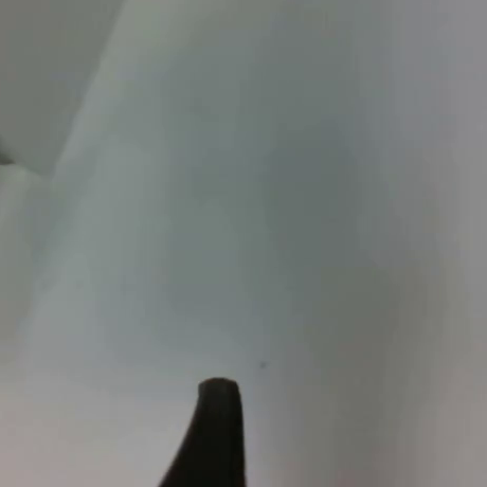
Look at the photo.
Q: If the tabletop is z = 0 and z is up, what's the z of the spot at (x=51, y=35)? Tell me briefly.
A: Its height is 61 millimeters.
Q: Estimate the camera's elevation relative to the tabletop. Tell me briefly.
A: The camera is at 306 millimeters.
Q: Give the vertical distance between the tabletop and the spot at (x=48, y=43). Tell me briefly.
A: It's 60 millimeters up.
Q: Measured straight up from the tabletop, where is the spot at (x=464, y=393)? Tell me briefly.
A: It's 0 millimeters up.
